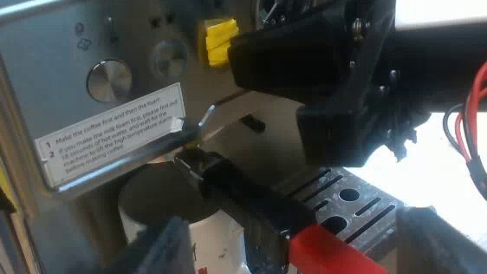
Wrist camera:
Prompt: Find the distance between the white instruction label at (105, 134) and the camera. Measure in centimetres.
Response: 23.5 cm

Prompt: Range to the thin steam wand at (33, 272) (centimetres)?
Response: 35.0 cm

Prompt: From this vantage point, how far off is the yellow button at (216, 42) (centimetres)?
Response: 25.8 cm

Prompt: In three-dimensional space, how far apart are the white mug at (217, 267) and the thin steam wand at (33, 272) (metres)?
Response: 0.121 m

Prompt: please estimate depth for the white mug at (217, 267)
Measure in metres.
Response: 0.349 m

